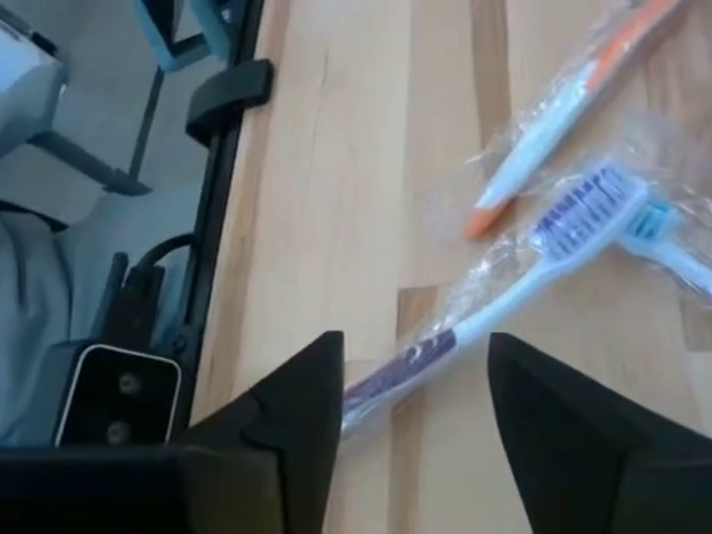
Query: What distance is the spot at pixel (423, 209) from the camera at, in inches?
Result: 7.2 in
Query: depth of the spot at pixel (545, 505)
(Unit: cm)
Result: 7.7 cm
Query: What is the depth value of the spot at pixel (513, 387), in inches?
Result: 3.4 in
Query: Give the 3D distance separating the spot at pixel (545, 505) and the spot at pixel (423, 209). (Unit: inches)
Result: 4.8 in
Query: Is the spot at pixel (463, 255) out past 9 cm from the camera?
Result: yes
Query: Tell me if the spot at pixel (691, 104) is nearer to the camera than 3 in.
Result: no
